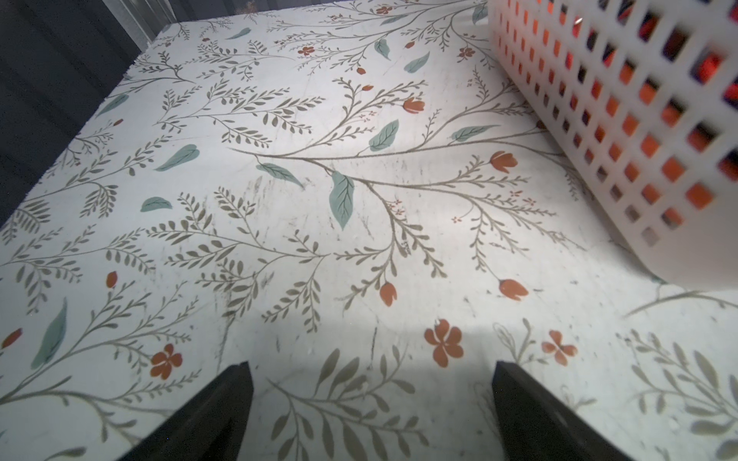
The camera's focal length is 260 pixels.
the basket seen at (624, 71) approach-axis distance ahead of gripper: 4cm
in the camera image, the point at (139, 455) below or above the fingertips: Below
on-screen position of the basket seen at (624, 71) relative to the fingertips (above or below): Above
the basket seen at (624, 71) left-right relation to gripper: Right
